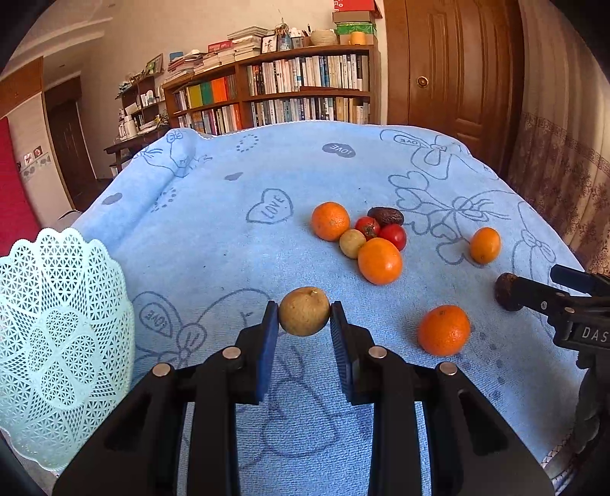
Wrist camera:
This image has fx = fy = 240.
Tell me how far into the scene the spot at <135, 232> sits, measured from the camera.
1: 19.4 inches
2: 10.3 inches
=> 2
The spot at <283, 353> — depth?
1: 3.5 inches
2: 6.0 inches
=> 2
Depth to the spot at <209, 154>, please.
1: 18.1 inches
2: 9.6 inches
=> 1
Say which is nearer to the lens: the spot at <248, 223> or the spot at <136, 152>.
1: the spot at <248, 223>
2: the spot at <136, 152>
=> 1
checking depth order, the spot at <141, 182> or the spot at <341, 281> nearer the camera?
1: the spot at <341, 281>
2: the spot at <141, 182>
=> 1
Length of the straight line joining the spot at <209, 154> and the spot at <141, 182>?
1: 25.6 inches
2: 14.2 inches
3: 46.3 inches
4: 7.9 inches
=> 4
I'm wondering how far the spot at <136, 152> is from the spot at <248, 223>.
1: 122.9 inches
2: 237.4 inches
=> 1
